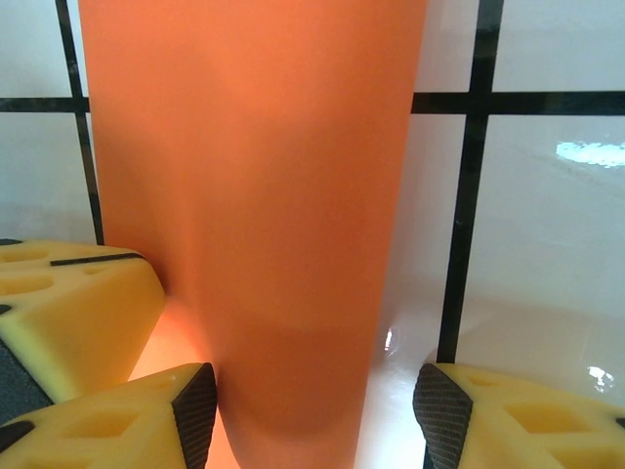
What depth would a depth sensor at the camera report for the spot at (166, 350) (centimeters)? Approx. 11.4 centimetres
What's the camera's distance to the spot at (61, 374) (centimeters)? Approx. 7.6 centimetres
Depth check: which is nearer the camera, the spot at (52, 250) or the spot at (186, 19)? The spot at (186, 19)
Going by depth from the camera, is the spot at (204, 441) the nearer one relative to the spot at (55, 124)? Yes
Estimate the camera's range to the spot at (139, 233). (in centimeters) Approx. 10.6 centimetres
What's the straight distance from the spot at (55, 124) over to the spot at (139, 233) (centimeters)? Approx. 3.9 centimetres
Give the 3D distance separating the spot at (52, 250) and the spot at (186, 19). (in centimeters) Approx. 7.0 centimetres
